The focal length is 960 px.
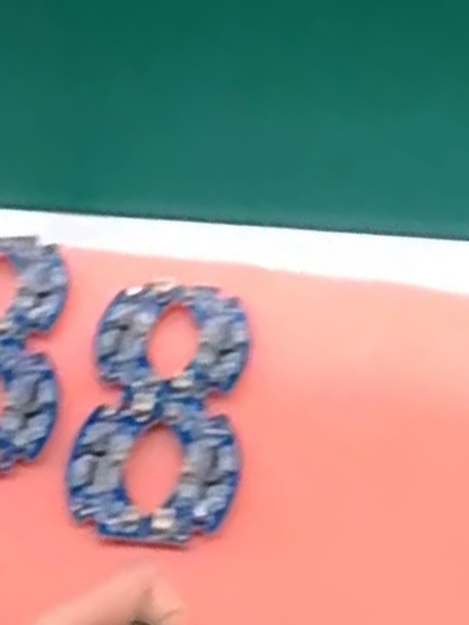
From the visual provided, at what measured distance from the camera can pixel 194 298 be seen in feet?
1.404

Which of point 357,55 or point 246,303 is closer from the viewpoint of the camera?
point 246,303

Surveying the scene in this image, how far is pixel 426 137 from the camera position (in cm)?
111.9

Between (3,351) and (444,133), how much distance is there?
32.19 inches

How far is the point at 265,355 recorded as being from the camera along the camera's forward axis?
41.3cm

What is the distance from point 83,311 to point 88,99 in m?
0.746

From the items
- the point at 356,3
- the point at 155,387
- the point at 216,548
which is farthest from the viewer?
the point at 356,3

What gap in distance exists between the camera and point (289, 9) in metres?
1.056

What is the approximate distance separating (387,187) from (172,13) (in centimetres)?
31.8

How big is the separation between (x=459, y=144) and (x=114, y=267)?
0.766 m

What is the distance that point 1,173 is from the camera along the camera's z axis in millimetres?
1146

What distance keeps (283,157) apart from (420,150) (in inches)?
6.15

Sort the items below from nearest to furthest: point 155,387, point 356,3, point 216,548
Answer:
point 216,548 < point 155,387 < point 356,3

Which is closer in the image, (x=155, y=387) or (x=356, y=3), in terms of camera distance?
(x=155, y=387)

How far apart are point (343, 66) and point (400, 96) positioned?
0.243 feet

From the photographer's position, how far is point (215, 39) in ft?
3.542

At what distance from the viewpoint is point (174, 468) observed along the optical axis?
14.74 inches

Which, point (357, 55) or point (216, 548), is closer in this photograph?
point (216, 548)

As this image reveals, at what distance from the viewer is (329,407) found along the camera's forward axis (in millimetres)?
401

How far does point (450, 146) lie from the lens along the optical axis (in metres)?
1.119

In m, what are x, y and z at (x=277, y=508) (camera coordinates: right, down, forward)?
(0.016, 0.076, 0.368)

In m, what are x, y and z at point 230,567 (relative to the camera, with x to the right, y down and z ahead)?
(-0.002, 0.095, 0.352)

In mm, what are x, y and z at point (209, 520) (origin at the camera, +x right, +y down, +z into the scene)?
(-9, 79, 358)
